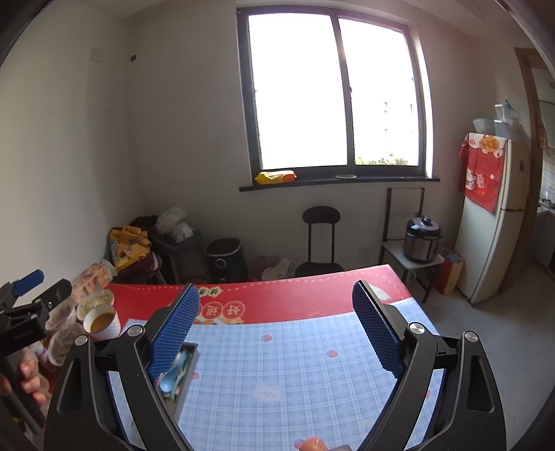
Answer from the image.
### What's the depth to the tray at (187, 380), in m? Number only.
0.39

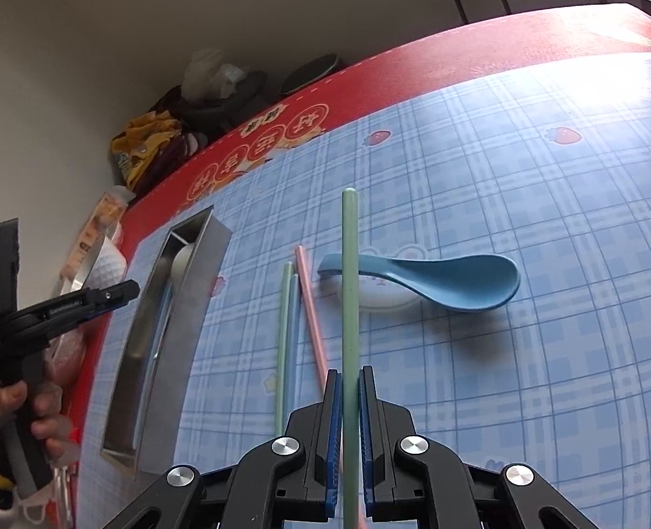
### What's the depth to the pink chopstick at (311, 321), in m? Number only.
0.23

